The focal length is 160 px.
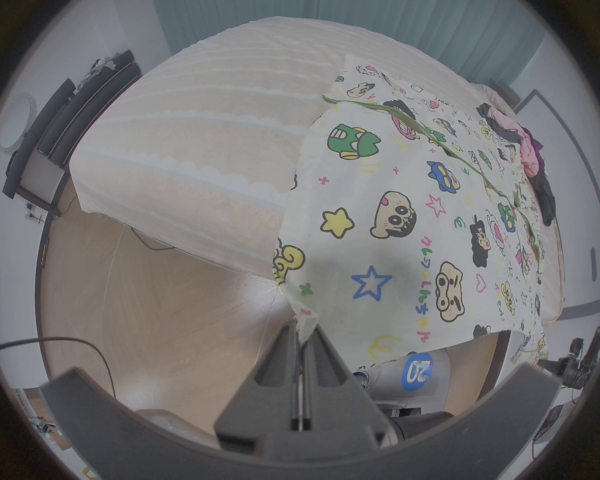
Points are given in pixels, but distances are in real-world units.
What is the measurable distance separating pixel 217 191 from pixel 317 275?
11.4 centimetres

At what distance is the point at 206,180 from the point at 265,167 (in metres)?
0.058

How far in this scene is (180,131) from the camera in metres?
0.145

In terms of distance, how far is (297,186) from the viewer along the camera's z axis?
0.115 metres

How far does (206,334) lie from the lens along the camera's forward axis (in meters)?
0.469

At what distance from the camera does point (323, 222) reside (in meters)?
0.108

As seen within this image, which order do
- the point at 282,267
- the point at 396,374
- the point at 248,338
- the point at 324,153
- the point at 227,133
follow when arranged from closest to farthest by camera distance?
the point at 282,267 → the point at 324,153 → the point at 227,133 → the point at 396,374 → the point at 248,338

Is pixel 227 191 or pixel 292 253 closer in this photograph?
pixel 292 253

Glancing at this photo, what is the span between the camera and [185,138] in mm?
142

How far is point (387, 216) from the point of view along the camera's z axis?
111mm

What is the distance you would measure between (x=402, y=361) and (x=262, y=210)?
381mm

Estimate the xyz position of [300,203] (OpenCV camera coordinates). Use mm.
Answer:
(1, -25, 111)

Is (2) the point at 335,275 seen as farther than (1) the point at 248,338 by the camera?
No

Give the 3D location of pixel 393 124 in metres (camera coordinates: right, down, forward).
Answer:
(0.100, -0.122, 0.133)

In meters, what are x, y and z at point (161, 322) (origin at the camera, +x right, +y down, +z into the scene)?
(-0.531, 0.318, 0.462)

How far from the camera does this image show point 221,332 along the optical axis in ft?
1.560

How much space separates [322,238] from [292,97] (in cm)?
19.6

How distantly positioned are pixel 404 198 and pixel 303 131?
11.6 centimetres

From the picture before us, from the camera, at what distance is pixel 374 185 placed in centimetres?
11.5

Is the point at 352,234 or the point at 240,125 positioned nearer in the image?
the point at 352,234

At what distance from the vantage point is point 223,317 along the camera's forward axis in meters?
0.491

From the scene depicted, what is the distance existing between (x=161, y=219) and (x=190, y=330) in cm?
51.0

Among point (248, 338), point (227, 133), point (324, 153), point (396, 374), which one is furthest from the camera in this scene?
point (248, 338)
